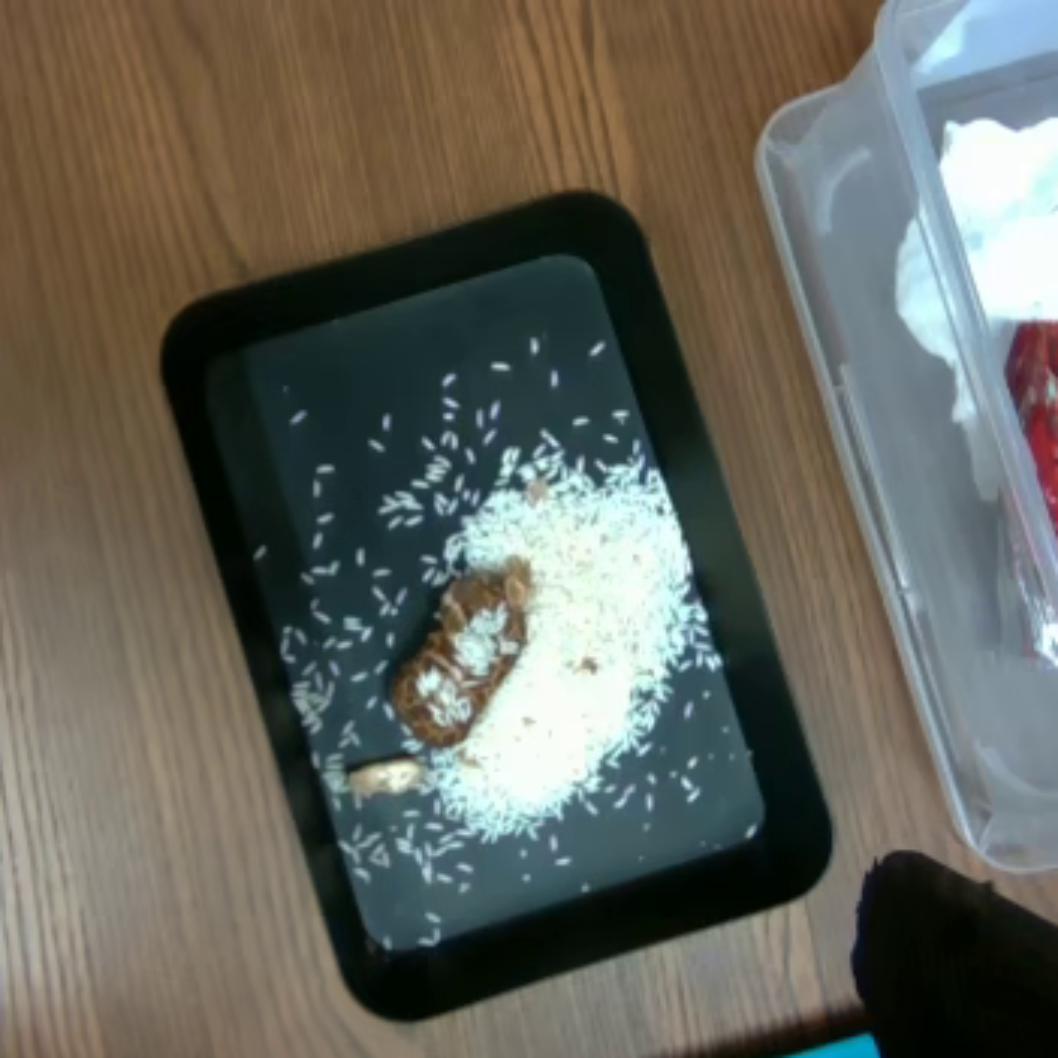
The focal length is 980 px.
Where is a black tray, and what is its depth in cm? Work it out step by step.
Pixel: (321, 351)
Endpoints: (388, 252), (602, 956)
Size in the image = sqrt((602 - 388)**2 + (956 - 252)**2) = 736 px
Physical size ~ 28.6 cm
Distance from the camera = focal length * physical size / size in the image = 980 * 28.6 / 736 = 38.1 cm
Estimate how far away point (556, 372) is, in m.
0.397
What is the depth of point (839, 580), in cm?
39.7
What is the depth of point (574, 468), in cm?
39.5
